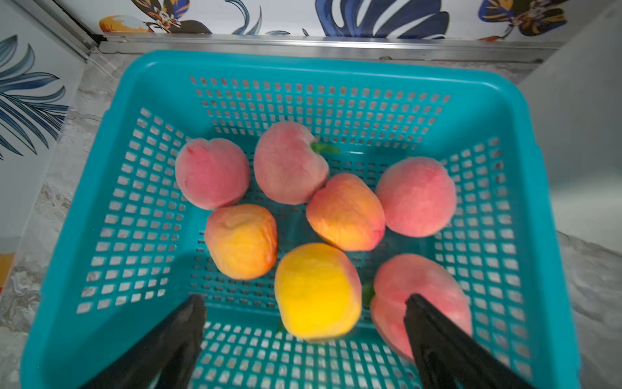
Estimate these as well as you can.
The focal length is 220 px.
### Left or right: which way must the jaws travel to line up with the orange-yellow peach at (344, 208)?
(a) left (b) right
(b)

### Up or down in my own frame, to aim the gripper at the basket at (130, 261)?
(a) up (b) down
(b)

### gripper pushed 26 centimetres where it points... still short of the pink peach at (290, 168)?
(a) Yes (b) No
(b)

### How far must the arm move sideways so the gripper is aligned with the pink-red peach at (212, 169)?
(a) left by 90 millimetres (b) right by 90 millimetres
(a)

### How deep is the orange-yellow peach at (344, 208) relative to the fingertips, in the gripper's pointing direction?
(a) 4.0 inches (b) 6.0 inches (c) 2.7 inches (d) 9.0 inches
(a)

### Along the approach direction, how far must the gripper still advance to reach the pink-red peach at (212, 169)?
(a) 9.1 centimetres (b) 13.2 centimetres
(b)

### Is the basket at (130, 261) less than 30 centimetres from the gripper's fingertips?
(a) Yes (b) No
(a)

